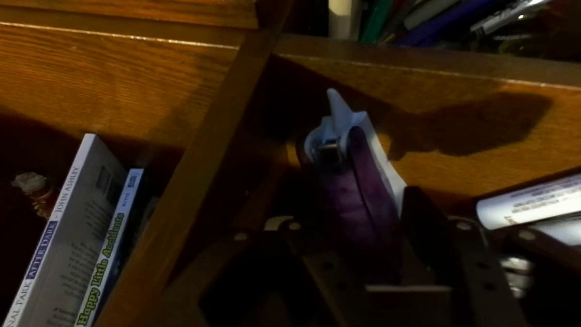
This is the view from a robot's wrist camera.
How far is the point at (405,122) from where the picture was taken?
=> I'd estimate 178 mm.
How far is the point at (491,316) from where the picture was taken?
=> I'd estimate 74 mm.
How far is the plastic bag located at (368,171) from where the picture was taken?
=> I'd estimate 173 mm.
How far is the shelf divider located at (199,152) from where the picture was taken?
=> I'd estimate 134 mm.
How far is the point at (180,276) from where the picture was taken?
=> I'd estimate 98 mm.
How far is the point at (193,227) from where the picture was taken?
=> I'd estimate 118 mm.
